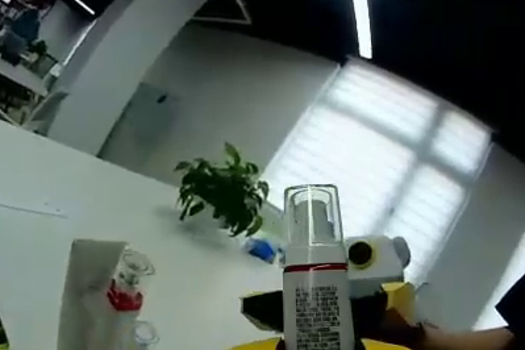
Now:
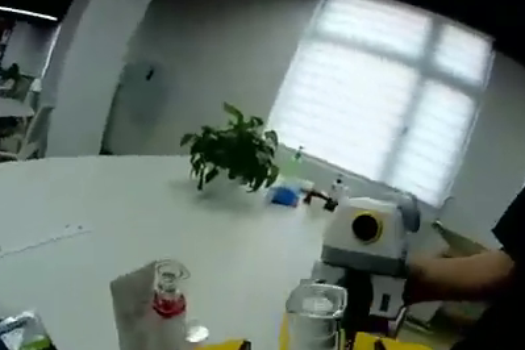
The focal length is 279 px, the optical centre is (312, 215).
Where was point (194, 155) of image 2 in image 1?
[184, 185]
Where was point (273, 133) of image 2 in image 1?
[265, 184]
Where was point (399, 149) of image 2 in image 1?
[382, 228]
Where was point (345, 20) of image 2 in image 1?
[356, 92]
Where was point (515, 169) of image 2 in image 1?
[496, 262]
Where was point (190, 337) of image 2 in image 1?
[138, 339]
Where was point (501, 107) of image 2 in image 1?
[491, 198]
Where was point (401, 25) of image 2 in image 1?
[408, 107]
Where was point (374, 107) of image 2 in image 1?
[366, 182]
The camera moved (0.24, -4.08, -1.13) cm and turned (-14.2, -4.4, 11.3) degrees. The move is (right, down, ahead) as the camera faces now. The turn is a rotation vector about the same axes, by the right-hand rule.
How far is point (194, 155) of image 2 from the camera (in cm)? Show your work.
Match in image 1: (184, 185)
Lens distortion: too large to triangulate
Depth by eye ≈ 104.3 cm
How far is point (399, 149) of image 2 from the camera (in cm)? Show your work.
Match in image 1: (382, 228)
Lens distortion: small
Without the rotation = (382, 228) rotated by (14.2, 4.4, -11.3) degrees = (402, 141)
Shift in y = 141 - 149 = -8 px, too small to triangulate
Depth by eye ≈ 229.7 cm
